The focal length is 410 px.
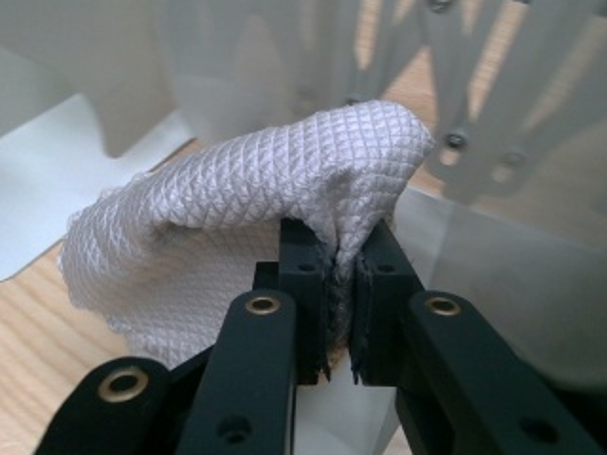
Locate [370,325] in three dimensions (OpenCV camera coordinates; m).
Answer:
(0.013, 0.019, 0.079)

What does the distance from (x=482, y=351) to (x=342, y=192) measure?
46mm

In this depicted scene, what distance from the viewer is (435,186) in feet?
0.698

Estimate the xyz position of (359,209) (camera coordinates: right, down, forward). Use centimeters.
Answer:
(1.3, -0.4, 9.3)

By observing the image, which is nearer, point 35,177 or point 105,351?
point 105,351

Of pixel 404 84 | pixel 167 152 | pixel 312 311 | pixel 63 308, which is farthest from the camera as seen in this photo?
pixel 404 84

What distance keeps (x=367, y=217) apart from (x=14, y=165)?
20.8 cm

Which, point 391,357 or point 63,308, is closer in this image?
point 391,357

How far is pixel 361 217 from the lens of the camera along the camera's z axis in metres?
0.093

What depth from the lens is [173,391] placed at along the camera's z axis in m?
0.061

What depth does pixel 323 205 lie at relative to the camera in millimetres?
93

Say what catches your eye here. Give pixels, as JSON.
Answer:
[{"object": "quilted white cloth", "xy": [255, 190]}]

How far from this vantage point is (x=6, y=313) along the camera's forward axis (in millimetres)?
166

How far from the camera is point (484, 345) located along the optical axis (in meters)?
0.063

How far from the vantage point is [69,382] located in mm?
152

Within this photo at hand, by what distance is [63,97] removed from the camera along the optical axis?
0.801 ft
